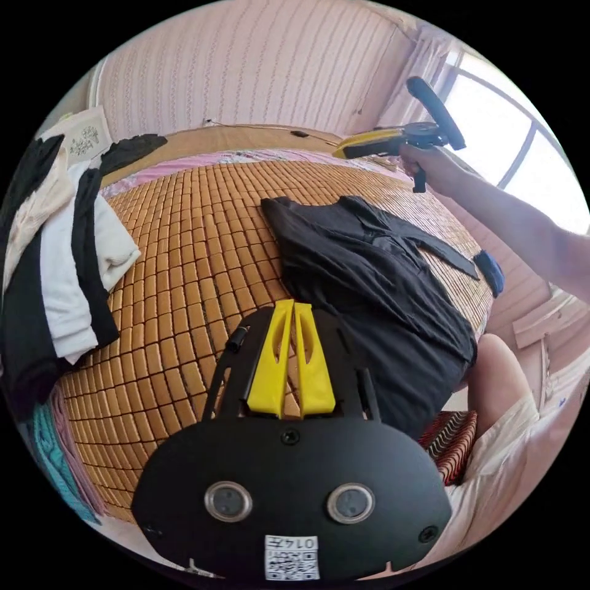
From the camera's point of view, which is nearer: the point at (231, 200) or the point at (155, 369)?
the point at (155, 369)
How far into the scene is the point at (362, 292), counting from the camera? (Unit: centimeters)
approximately 31.3 centimeters
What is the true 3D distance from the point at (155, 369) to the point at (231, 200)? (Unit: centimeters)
approximately 44.6 centimeters
